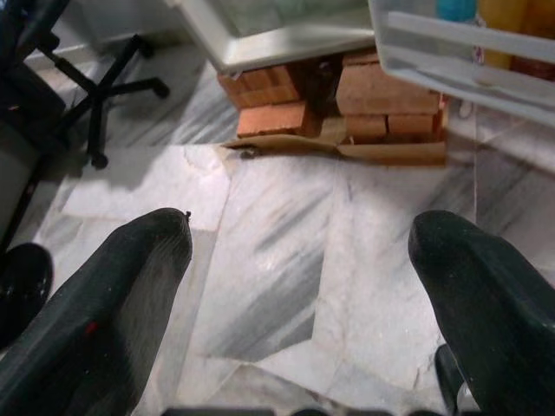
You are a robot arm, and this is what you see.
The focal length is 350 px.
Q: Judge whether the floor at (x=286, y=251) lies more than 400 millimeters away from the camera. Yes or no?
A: Yes.
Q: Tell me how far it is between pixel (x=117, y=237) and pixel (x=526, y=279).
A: 80 millimeters.
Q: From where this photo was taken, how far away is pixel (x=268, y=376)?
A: 793 millimeters.
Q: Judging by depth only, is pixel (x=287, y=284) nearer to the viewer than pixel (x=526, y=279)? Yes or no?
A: No.
